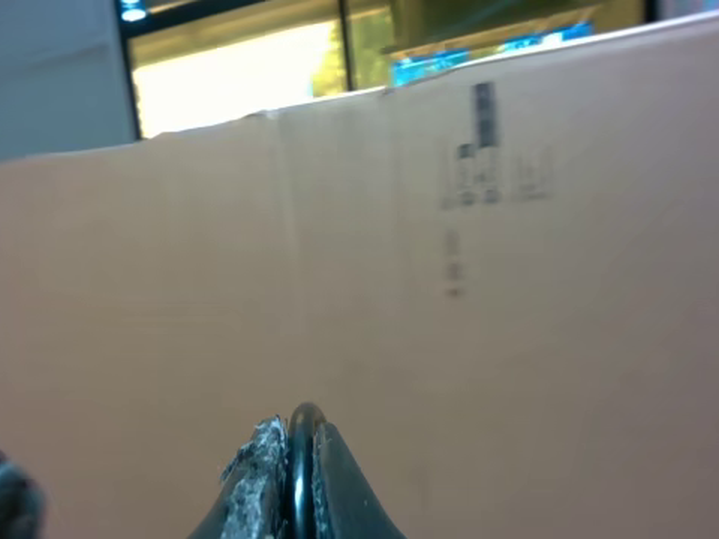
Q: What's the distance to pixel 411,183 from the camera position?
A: The camera is 54.8 centimeters from pixel 411,183.
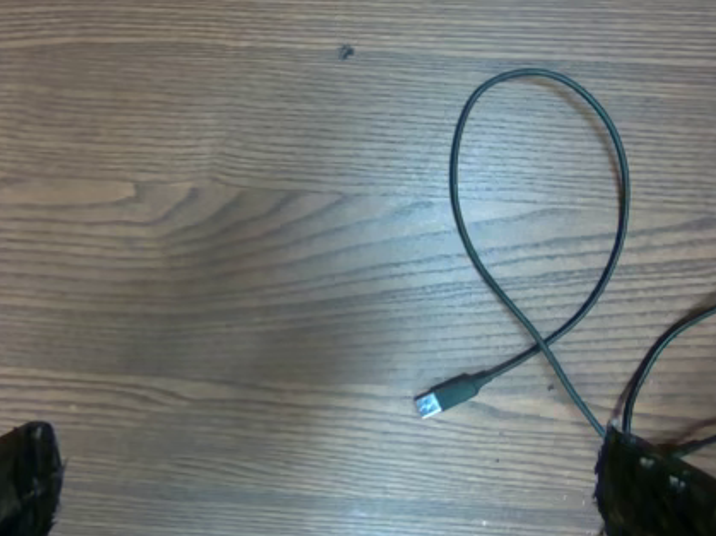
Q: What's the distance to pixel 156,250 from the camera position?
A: The camera is 34.7 centimeters from pixel 156,250.
